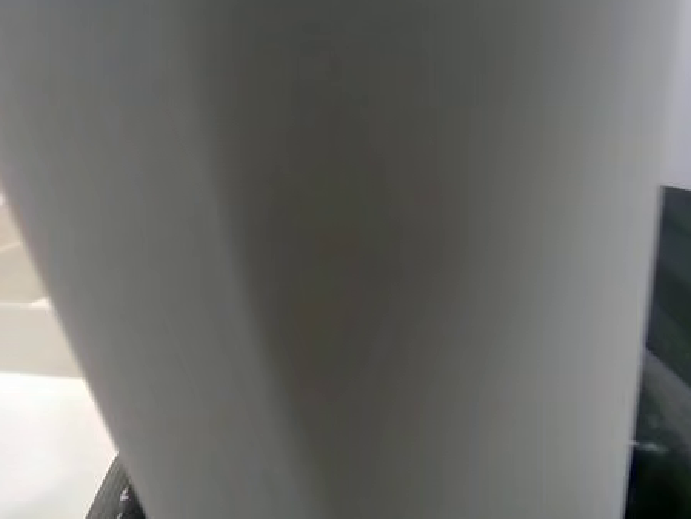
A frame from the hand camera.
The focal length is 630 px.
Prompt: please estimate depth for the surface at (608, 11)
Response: Roughly 47 mm.

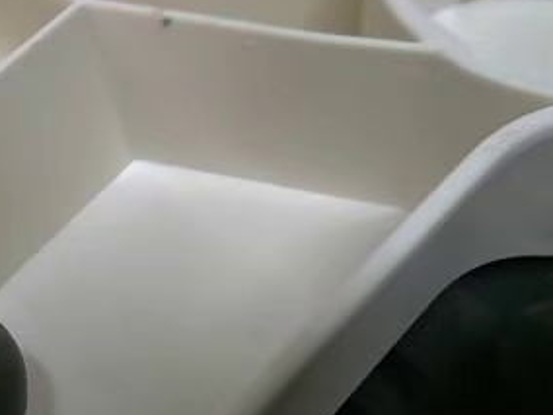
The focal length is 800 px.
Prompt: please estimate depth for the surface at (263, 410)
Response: Roughly 82 mm.

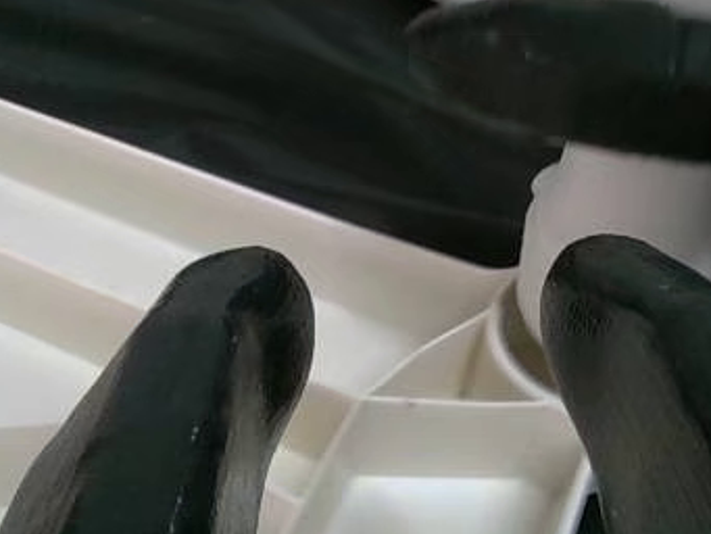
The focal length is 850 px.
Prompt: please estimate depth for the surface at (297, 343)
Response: Roughly 98 mm.

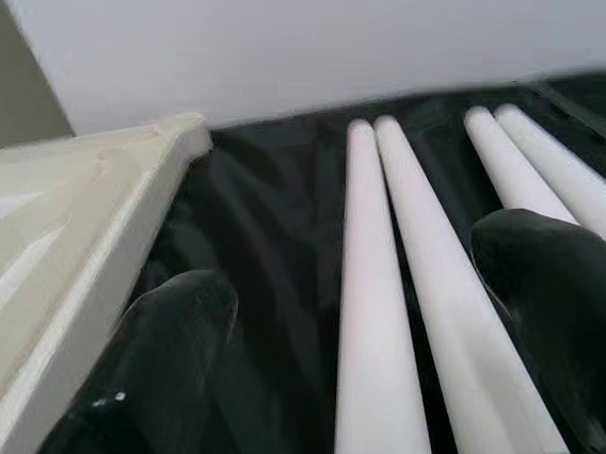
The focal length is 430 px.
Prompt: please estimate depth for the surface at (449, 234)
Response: Roughly 226 mm.

